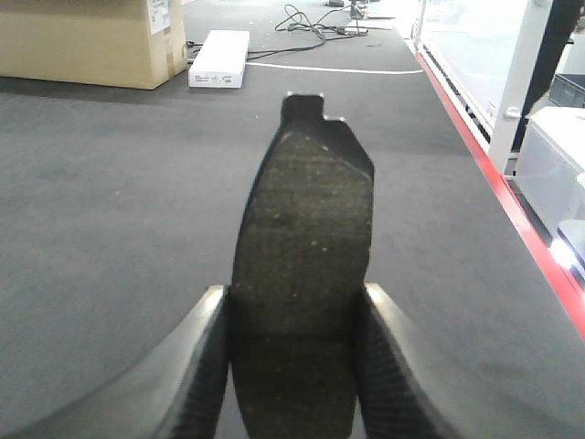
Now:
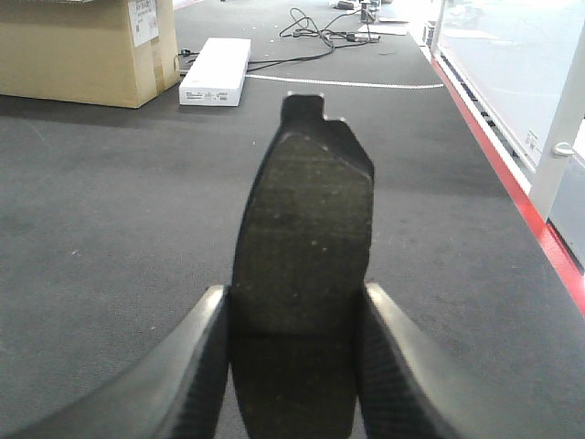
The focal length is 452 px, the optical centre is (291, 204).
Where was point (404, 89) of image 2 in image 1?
[388, 74]
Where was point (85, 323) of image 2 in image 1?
[135, 236]
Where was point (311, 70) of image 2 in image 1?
[305, 59]
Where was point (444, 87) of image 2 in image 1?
[424, 72]
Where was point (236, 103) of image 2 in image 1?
[239, 85]
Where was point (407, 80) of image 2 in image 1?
[391, 67]
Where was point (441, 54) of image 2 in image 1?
[424, 46]
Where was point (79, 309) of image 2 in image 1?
[129, 228]
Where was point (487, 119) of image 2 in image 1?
[459, 98]
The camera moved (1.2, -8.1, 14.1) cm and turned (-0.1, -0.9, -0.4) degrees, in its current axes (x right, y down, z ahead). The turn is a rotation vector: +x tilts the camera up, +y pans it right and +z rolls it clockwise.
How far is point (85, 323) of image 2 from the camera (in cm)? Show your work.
Same point in image 1: (135, 236)
Lens distortion: small
Without the rotation = (135, 236) rotated by (0.1, 0.9, 0.4) degrees = (143, 234)
Disparity in y = 234 - 323 = -89 px
Pixels from centre = 234 - 204 = 30 px
Depth = (focal length * move down - pixels from centre * move ahead) / disparity = (452 * (-8.1) - 30 * 14.1) / (-89) = (-3661.2 - 423) / (-89) = -4084.2 / (-89) = 45.9 cm
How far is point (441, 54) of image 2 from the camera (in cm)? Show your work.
Same point in image 1: (424, 46)
Lens distortion: small
Without the rotation = (424, 46) rotated by (0.1, 0.9, 0.4) degrees = (433, 45)
Disparity in y = 45 - 54 = -9 px, too small to triangulate
Depth by eye: about 165.2 cm
